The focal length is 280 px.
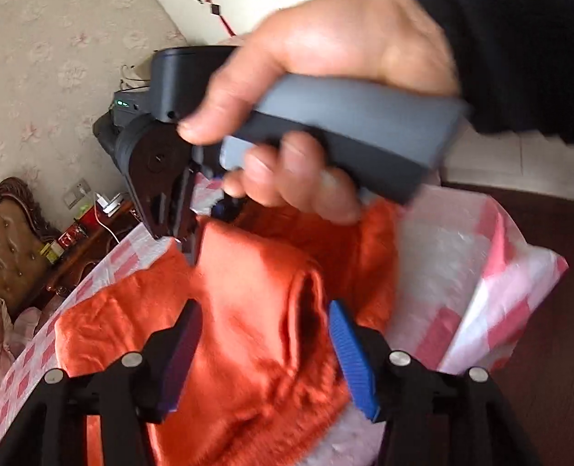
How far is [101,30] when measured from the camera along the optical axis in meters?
1.08

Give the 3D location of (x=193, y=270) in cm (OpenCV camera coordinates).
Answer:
(-7.4, 3.0, 21.5)

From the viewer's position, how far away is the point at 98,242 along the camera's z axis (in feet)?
3.20

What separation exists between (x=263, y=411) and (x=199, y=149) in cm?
14.5

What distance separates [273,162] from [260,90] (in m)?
0.03

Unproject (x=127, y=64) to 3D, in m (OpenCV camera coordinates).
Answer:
(-0.922, -1.014, 1.254)

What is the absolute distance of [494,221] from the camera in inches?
6.12

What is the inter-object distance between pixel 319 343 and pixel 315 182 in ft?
0.30

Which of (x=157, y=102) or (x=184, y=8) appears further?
(x=184, y=8)

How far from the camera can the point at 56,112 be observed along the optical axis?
1.06 meters

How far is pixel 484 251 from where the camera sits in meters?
0.14

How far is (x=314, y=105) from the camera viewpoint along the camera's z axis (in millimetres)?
88

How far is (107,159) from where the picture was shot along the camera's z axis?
4.288ft

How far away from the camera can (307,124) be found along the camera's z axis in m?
0.09

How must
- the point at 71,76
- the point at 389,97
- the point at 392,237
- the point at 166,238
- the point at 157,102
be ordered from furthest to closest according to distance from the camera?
the point at 71,76 > the point at 166,238 > the point at 392,237 > the point at 157,102 > the point at 389,97

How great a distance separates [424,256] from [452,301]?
34 mm

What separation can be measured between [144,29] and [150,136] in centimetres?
184.5

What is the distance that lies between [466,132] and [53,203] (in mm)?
1967

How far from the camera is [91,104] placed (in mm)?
1179

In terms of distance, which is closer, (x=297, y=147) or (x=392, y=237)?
(x=297, y=147)

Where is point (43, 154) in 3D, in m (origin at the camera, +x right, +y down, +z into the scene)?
(-1.310, -0.441, 1.058)

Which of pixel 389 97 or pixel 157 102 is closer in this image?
pixel 389 97

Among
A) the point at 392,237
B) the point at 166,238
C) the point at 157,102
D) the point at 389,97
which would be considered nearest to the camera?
the point at 389,97
